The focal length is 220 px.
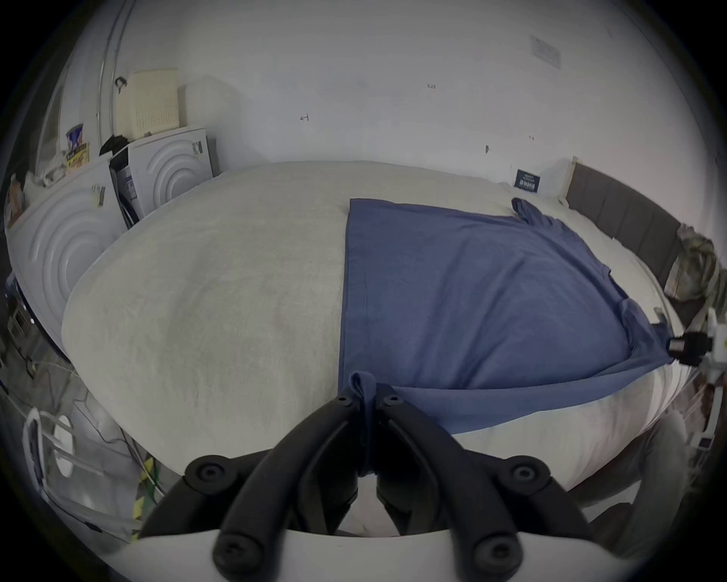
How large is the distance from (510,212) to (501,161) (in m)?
0.710

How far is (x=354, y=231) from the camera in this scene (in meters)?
0.332

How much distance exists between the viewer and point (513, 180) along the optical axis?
3.098 feet

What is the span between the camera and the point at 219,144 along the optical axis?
95.9cm

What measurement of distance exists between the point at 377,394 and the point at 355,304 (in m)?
0.134

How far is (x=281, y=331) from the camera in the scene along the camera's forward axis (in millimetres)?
196

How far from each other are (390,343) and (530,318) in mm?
179

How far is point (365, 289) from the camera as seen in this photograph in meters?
0.239

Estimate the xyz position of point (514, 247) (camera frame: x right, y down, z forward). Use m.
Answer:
(0.280, -0.083, 0.333)

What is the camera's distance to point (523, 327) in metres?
0.199

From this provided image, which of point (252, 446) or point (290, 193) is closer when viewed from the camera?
point (252, 446)

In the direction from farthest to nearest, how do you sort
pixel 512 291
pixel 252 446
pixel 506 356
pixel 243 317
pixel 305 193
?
1. pixel 305 193
2. pixel 512 291
3. pixel 243 317
4. pixel 506 356
5. pixel 252 446

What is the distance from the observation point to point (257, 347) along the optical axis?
181mm

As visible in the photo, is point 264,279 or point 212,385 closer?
point 212,385

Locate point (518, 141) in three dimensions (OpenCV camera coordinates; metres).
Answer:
(0.854, -0.829, 0.791)

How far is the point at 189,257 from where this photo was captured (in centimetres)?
28.5

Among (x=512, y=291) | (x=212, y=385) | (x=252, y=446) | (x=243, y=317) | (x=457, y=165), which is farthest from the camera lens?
(x=457, y=165)

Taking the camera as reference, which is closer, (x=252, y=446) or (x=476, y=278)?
(x=252, y=446)

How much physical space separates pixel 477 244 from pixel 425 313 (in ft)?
0.656

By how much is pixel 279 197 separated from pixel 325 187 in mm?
127

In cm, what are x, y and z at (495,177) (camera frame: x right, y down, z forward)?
(74.1, -64.6, 96.0)

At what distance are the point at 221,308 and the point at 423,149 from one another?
115.5 centimetres

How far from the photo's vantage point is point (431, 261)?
281 millimetres
